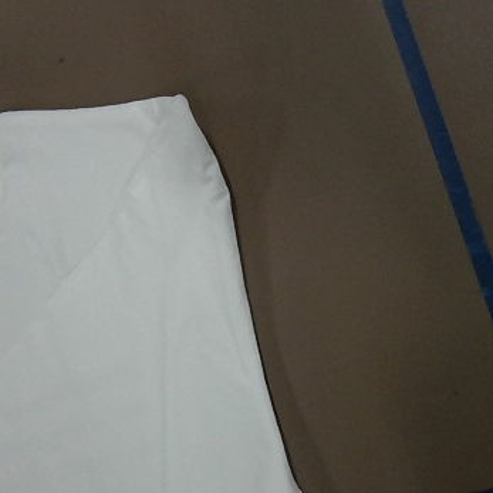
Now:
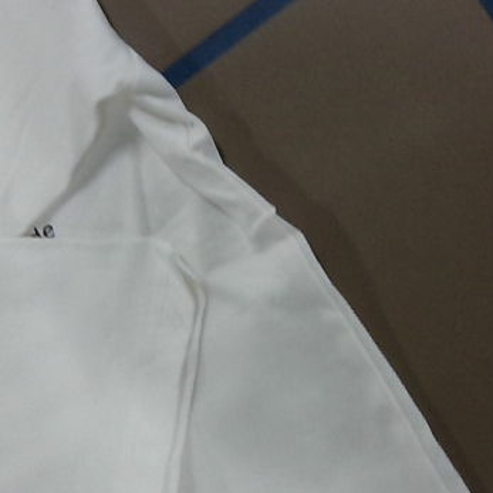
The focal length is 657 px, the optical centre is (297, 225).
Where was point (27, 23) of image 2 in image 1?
[227, 442]
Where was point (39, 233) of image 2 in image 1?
out of view
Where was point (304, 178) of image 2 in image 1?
out of view
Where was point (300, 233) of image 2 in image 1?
out of view
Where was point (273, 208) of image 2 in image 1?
out of view
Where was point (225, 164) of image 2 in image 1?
out of view
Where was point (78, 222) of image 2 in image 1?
out of view
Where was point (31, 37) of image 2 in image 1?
[229, 455]
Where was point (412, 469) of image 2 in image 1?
out of view
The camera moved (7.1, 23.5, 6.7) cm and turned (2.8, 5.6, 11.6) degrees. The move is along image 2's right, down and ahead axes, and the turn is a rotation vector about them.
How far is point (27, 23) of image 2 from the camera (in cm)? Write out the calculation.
Same point in image 1: (227, 442)
Lens distortion: small
Without the rotation = (227, 442) rotated by (-2.8, -5.6, -11.6) degrees = (210, 498)
Shift in y = 498 - 23 = 475 px
Pixels from centre = 498 - 225 = 273 px
Depth = (focal length * move down - pixels from centre * move ahead) / shift = (657 * 23.5 - 273 * 6.7) / 475 = (15439.5 - 1829.1) / 475 = 13610.4 / 475 = 28.7 cm
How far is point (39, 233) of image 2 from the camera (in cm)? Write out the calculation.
Same point in image 1: out of view, so can't triangulate
Estimated depth ≈ 28.7 cm
